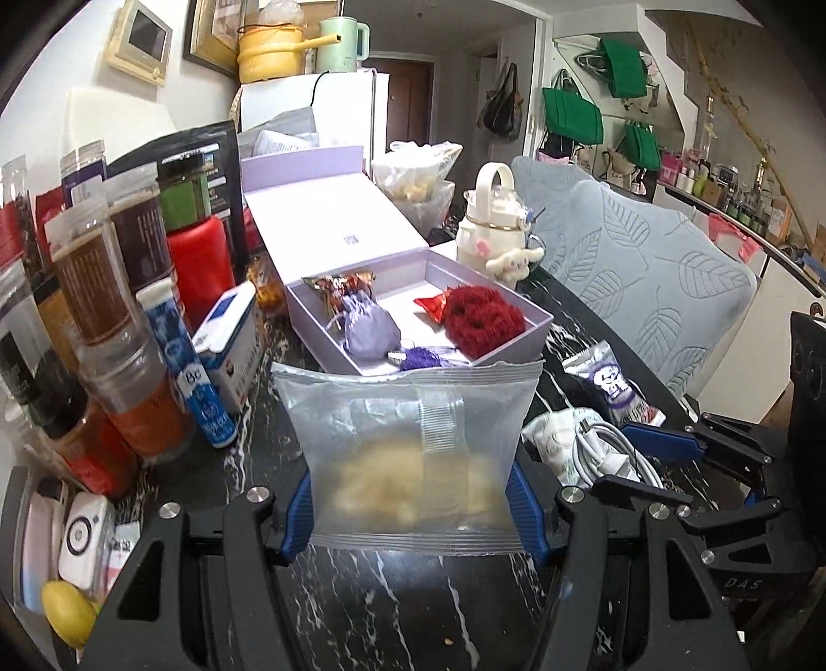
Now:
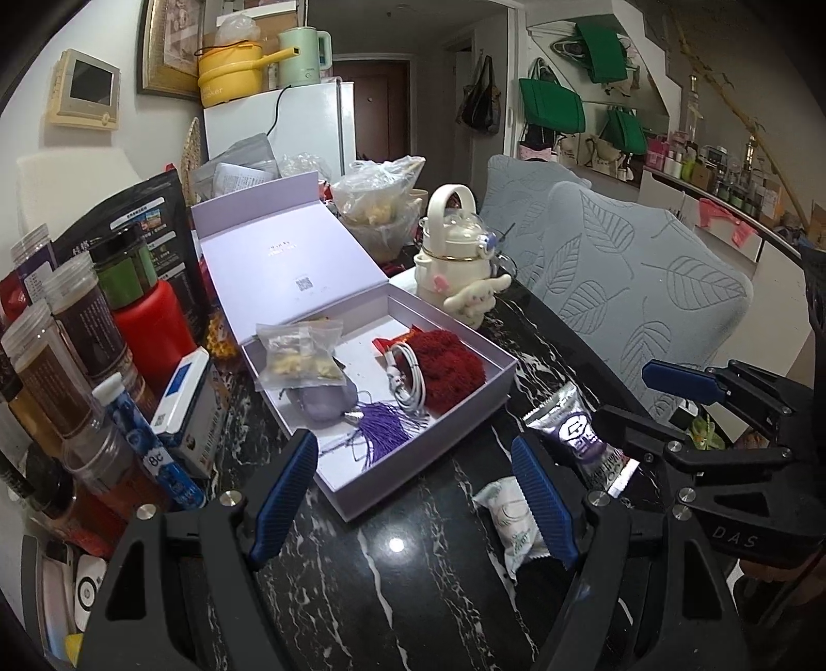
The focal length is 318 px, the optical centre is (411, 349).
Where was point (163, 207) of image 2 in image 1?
[217, 153]
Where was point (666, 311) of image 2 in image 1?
[678, 299]
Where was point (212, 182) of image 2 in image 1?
[253, 148]
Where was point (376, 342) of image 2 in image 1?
[415, 300]
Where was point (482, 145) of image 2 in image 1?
[501, 149]
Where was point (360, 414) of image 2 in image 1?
[403, 356]
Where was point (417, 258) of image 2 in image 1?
[461, 224]
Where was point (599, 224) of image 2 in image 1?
[617, 220]
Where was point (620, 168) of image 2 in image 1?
[634, 181]
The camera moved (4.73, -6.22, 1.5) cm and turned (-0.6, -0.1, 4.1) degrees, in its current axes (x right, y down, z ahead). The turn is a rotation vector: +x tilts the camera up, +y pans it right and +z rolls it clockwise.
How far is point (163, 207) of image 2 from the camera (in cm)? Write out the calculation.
Match in image 1: (217, 153)
Lens distortion: too large to triangulate
Estimated depth: about 29.6 cm
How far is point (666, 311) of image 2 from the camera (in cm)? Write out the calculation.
Match in image 1: (678, 299)
Lens distortion: too large to triangulate
Estimated depth: about 37.6 cm
